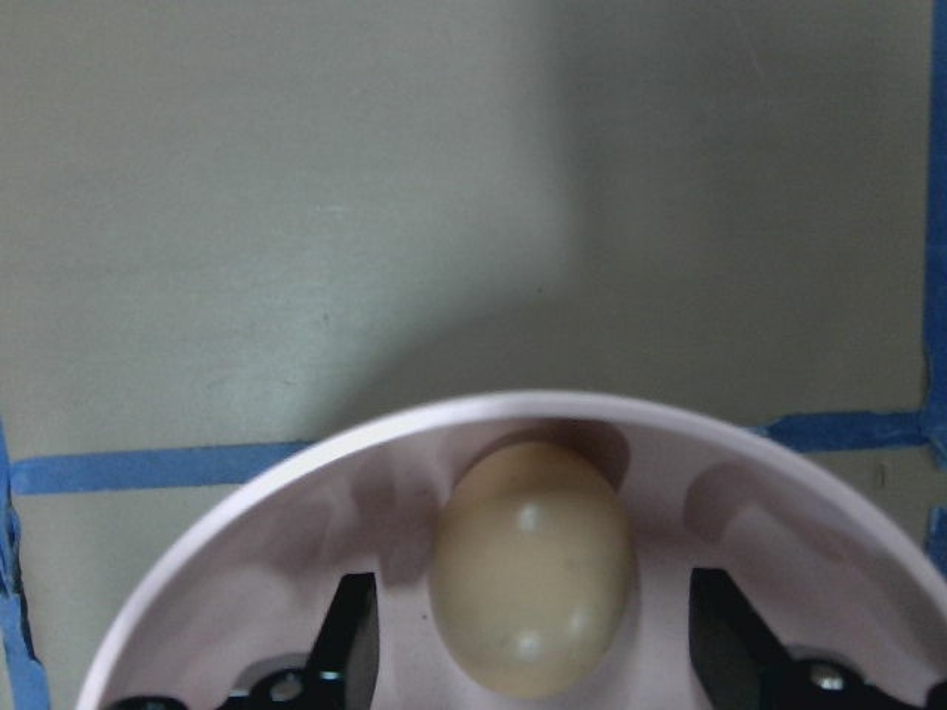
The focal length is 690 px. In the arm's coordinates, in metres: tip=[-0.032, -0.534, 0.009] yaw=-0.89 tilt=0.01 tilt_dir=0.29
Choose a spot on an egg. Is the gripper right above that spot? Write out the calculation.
Egg: pixel (530, 573)
Spot straight below the gripper: (530, 603)
Offset right in the image ≈ -0.002 m
Offset up in the image ≈ 0.017 m
Image right, in the arm's axes = (cos(yaw), sin(yaw)) = (cos(-0.89), sin(-0.89)) = (0.629, -0.777)
Image up, in the arm's axes = (-sin(yaw), cos(yaw)) = (0.777, 0.629)
Move = offset right × image right + offset up × image up = -0.002 × (0.629, -0.777) + 0.017 × (0.777, 0.629) = (0.012, 0.012) m
Goal = tip + move = (-0.032, -0.534) + (0.012, 0.012) = (-0.020, -0.522) m
Length of the move = √(0.012² + 0.012²) = 0.017 m
Lined up (within 0.02 m)? 0.017 < 0.02, so yes
